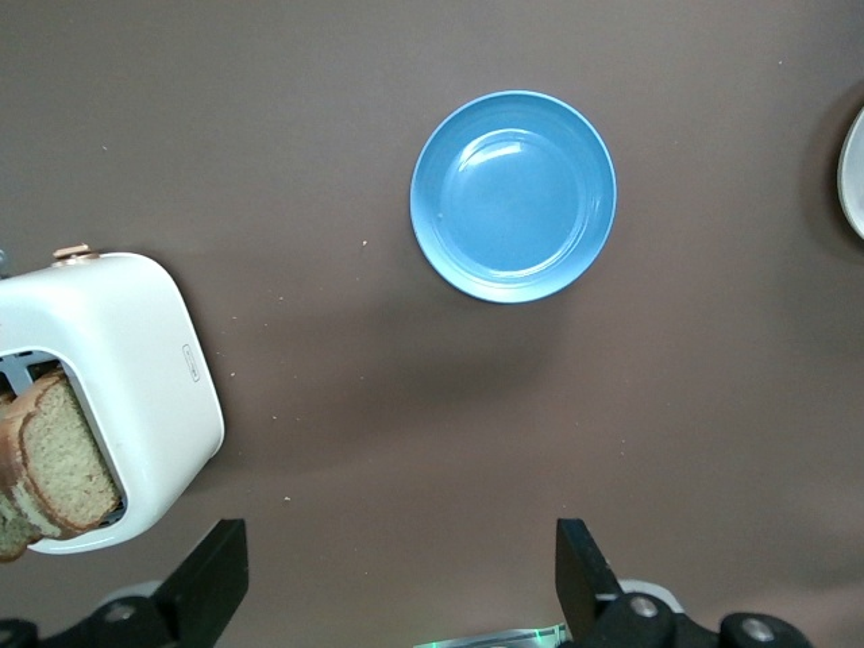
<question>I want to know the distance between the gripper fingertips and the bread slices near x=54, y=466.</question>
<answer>318 mm</answer>
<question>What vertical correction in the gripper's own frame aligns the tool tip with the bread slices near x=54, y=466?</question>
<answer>down: 48 mm</answer>
